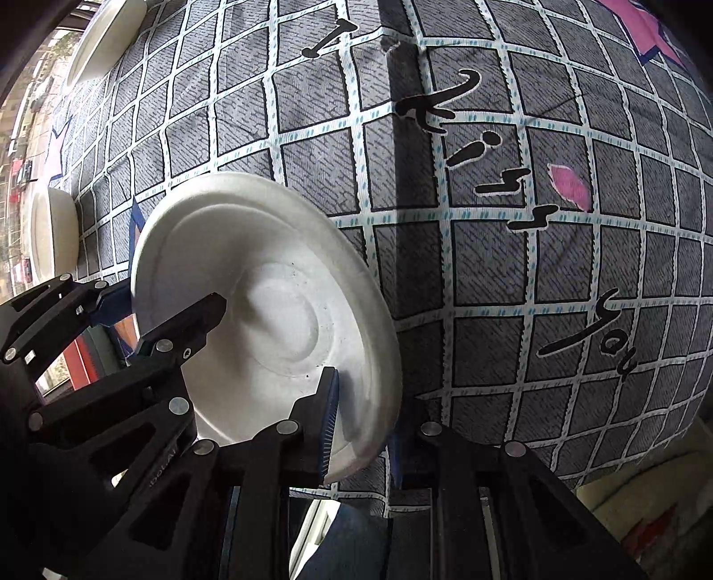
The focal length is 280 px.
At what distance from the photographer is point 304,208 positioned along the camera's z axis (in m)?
0.078

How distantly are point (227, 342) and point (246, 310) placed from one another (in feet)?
0.082

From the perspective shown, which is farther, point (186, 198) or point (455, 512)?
point (186, 198)

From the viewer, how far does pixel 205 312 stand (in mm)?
129

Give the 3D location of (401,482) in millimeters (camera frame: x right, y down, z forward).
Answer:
(11, 48, 63)

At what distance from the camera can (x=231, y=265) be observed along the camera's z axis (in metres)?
0.138

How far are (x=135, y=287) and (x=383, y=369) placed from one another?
0.465ft

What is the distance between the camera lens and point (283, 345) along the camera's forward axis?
0.145 m

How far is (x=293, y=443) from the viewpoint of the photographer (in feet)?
0.232

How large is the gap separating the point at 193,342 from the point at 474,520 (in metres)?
0.134

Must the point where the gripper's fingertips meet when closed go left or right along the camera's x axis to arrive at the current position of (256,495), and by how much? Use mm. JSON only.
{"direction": "left", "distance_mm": 24}

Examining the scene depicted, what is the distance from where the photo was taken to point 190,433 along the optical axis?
66mm

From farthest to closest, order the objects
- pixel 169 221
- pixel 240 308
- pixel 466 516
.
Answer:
pixel 240 308, pixel 169 221, pixel 466 516

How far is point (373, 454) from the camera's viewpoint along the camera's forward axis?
3.70 inches

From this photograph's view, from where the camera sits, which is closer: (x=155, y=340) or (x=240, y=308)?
(x=155, y=340)

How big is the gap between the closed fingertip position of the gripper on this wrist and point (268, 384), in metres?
0.058

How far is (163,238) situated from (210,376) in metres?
0.085

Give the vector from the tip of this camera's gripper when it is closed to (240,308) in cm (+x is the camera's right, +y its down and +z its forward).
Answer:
(-7.0, -3.5, 2.0)

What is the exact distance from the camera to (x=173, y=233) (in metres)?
0.108

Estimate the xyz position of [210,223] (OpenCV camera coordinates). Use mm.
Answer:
(-67, -37, 108)

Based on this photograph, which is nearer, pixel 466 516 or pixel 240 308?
pixel 466 516

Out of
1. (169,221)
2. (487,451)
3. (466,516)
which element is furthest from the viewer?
(169,221)

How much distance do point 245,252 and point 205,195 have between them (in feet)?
0.155

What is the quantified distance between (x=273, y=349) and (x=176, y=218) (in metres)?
0.087

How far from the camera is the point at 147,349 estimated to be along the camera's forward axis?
0.097 meters

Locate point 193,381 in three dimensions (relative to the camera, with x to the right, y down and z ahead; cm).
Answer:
(-9.9, 4.6, 13.9)
